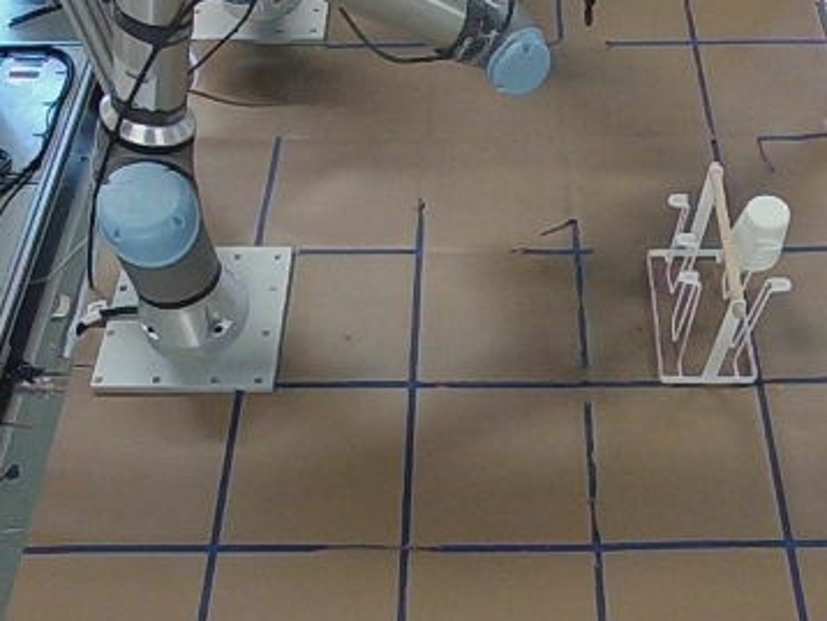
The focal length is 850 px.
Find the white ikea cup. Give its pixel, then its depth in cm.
(761, 232), 112.0 cm
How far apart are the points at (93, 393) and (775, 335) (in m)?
0.958
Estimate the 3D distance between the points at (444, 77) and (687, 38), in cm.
45.2
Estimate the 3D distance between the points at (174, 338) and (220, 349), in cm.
6.2
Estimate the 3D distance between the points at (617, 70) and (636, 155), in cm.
21.2
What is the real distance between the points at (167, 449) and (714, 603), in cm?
73.3
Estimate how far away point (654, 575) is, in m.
1.044
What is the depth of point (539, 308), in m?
1.246
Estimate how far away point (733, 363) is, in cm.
118.7
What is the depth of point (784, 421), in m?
1.148
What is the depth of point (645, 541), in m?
1.062
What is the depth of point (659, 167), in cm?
138.6
